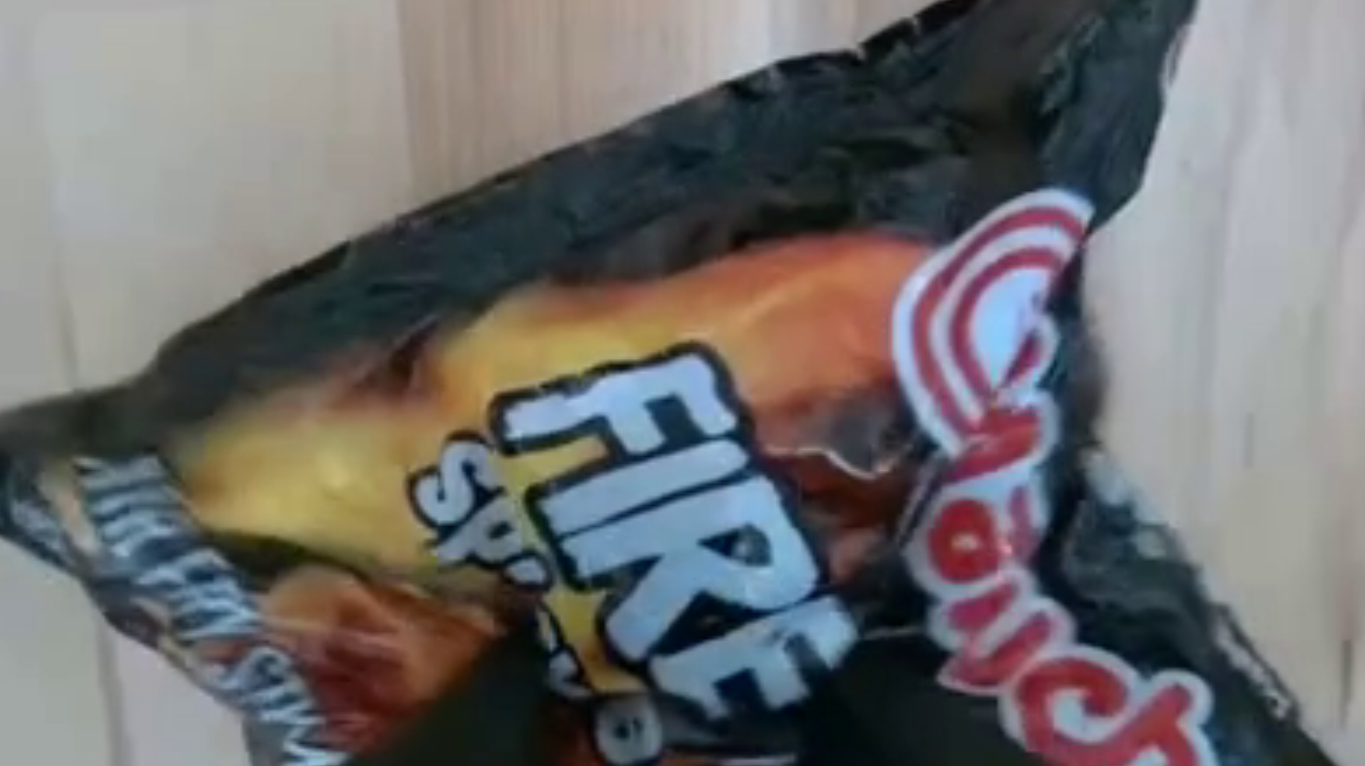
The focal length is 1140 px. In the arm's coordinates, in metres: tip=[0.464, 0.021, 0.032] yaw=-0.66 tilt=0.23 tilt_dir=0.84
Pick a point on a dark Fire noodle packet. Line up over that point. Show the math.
Dark Fire noodle packet: at (757, 589)
Spot straight below the gripper: (677, 690)
Offset right in the image ≈ 0.005 m
Offset up in the image ≈ 0.013 m
Image right, in the arm's axes = (cos(yaw), sin(yaw)) = (cos(-0.66), sin(-0.66)) = (0.790, -0.613)
Image up, in the arm's axes = (-sin(yaw), cos(yaw)) = (0.613, 0.790)
Move = offset right × image right + offset up × image up = 0.005 × (0.790, -0.613) + 0.013 × (0.613, 0.790) = (0.012, 0.007) m
Target = tip + move = (0.464, 0.021) + (0.012, 0.007) = (0.476, 0.028) m
Distance to move = √(0.012² + 0.007²) = 0.014 m
Lined up before moving (within 0.02 m)? 0.014 < 0.02, so yes
